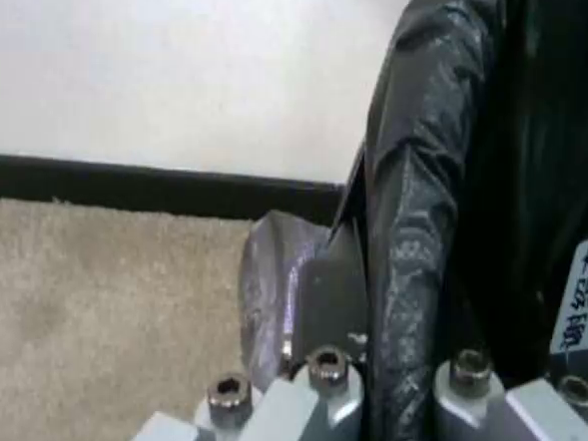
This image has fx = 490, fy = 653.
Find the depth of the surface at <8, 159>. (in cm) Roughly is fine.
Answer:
66 centimeters
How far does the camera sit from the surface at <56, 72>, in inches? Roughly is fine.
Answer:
23 inches
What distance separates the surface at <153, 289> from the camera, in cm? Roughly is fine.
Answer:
60 centimeters
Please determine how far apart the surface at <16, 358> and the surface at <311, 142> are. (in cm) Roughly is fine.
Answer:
38 centimeters
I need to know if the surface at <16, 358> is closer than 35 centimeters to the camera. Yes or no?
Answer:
no
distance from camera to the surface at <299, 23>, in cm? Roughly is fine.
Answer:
54 centimeters
